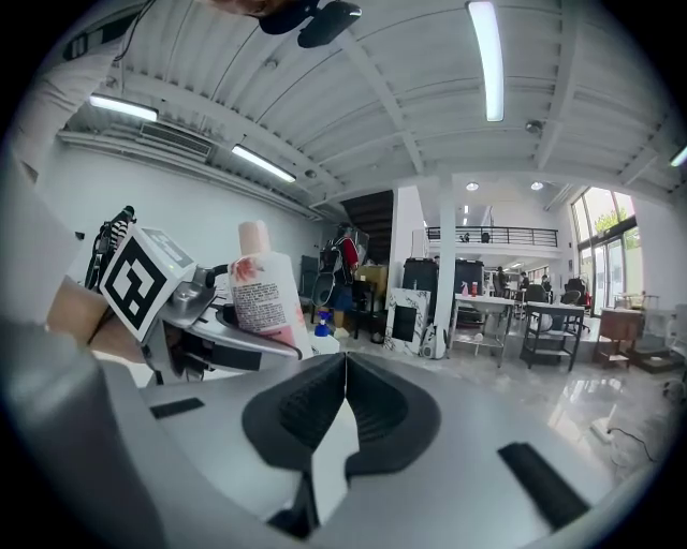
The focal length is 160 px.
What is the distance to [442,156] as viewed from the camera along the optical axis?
6.823 ft

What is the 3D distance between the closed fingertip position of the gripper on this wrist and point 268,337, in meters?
0.085

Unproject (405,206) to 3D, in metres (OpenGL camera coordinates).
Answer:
(1.293, 1.493, -3.269)

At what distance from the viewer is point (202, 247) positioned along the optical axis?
2.785 m

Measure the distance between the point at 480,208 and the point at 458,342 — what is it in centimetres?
829.9

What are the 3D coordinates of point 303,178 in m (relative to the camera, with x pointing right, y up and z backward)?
(-0.953, 2.160, -3.264)

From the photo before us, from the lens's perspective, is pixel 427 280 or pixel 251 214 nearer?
pixel 427 280

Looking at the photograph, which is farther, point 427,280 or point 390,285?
point 390,285

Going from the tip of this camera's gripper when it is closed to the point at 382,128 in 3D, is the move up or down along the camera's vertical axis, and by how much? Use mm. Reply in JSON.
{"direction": "up", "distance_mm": 2125}

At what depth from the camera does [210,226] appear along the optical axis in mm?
2873

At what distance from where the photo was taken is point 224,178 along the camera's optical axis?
252.5cm

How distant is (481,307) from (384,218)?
2.939 meters

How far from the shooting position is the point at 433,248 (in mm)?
7809

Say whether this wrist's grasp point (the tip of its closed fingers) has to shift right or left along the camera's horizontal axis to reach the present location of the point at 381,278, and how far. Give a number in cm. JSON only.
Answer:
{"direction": "right", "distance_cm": 64.1}

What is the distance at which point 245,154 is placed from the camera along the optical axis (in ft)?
6.450

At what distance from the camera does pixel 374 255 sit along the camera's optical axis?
448.8cm

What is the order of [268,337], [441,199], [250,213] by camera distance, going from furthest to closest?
1. [250,213]
2. [441,199]
3. [268,337]

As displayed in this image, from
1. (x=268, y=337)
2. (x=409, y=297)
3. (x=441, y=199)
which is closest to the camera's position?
(x=268, y=337)

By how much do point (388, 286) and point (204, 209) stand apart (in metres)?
4.140

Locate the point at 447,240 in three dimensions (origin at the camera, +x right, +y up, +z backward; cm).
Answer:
(148.9, 50.3, -214.1)

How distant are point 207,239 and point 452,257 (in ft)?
15.123

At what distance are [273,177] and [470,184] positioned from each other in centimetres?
712.8

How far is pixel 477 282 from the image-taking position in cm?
208.6

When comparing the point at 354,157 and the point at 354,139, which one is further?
the point at 354,157

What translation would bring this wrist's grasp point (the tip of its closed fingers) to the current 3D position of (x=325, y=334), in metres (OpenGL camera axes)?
(-0.039, -0.083, -0.250)

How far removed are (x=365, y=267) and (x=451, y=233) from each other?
60.23 inches

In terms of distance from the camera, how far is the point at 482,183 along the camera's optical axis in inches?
188.71
